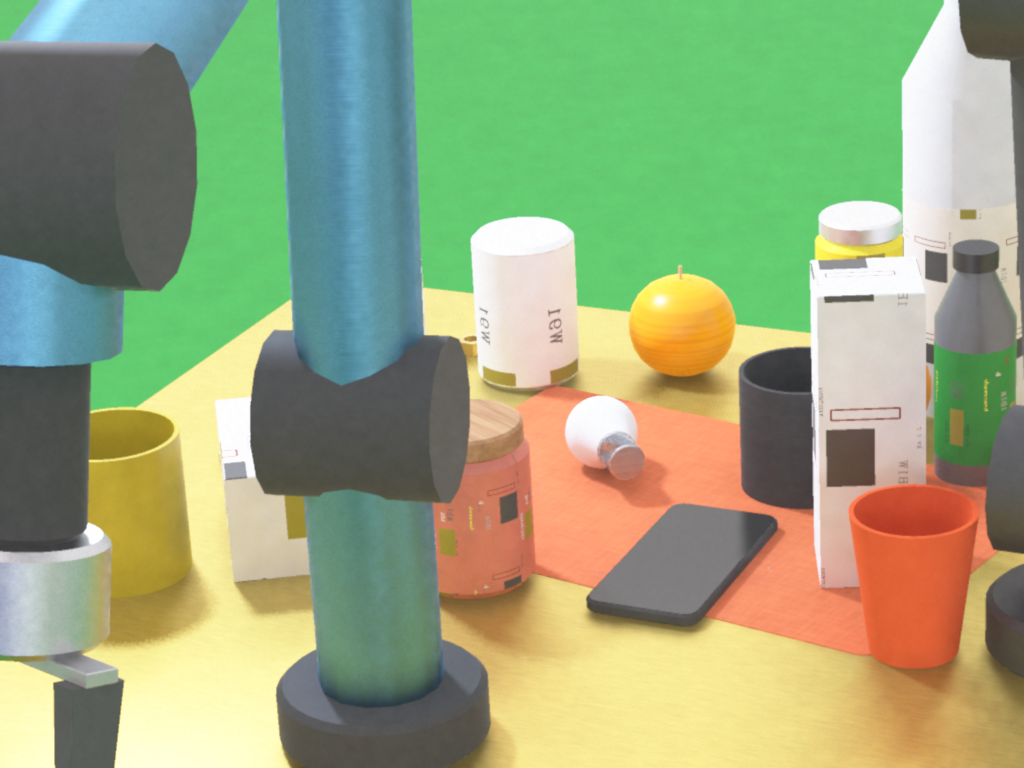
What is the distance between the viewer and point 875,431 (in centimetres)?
184.5

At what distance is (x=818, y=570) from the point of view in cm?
190.5

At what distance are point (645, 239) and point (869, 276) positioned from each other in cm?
263.3

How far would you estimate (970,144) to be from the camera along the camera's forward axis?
204.3cm

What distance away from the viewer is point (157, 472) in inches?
75.15

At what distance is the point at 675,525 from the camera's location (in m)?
1.963

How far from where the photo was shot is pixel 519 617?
73.72 inches

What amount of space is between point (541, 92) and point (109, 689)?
4084 mm

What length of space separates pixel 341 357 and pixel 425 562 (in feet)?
0.441

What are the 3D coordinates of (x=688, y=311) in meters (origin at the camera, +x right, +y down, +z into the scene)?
(0.126, -0.052, 2.180)

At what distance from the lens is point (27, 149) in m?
1.097

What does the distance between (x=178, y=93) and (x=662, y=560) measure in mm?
823

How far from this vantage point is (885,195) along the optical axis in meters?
4.598

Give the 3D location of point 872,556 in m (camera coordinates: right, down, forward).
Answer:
(0.207, 0.099, 1.758)

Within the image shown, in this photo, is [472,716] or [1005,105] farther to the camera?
[1005,105]

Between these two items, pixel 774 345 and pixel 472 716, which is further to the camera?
pixel 774 345

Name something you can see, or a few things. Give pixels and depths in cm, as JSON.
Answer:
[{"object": "bulb", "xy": [605, 437], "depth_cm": 203.5}, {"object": "jar", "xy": [488, 510], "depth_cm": 187.1}]

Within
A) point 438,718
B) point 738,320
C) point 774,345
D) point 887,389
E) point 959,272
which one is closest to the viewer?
point 438,718
